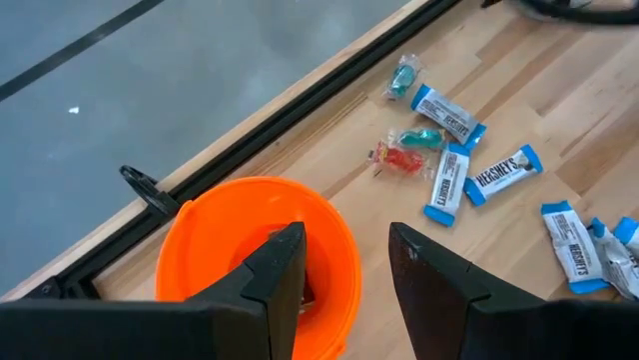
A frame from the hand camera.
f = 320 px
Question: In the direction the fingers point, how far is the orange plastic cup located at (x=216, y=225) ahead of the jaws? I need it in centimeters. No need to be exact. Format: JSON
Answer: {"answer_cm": 14}

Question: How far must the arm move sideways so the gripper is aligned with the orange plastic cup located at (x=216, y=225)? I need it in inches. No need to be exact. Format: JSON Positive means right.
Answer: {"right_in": -4}

